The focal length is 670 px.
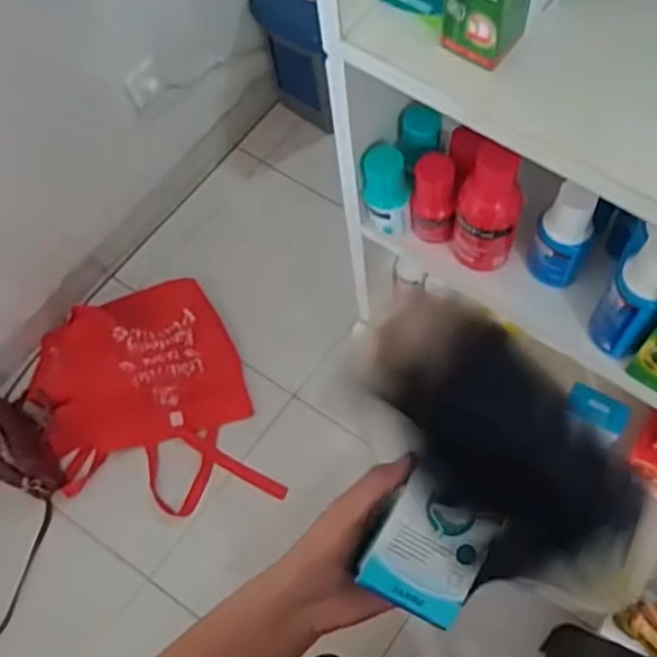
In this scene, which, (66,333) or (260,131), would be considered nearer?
(66,333)

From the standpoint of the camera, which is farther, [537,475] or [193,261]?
[193,261]

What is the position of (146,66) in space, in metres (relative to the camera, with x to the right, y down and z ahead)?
(-0.371, -0.543, 1.529)

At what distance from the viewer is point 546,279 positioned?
1.996 feet

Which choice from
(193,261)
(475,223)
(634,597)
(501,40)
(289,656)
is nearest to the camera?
(634,597)

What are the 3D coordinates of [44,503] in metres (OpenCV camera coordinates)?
(-0.589, 0.381, 1.480)

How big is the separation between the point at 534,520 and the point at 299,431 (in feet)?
3.829

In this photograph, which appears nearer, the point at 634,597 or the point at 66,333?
the point at 634,597

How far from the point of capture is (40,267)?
159.2cm

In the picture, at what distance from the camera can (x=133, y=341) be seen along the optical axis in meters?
1.525

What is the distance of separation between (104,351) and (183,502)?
36.8cm

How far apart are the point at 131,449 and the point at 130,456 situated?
18mm

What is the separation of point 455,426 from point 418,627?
1.064 metres

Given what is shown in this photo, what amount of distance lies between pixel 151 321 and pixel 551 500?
130.8 cm

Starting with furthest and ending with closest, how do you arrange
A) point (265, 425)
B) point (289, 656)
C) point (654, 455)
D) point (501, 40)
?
point (265, 425) → point (654, 455) → point (501, 40) → point (289, 656)

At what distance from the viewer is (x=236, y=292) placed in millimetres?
1877

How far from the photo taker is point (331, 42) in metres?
0.495

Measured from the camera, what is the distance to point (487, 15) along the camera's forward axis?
17.02 inches

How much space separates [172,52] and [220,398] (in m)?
0.761

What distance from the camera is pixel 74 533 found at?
1.479m

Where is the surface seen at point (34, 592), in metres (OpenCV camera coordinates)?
(-0.599, 0.556, 1.437)

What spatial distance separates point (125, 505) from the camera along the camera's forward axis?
148.4 centimetres

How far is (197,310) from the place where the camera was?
5.222ft
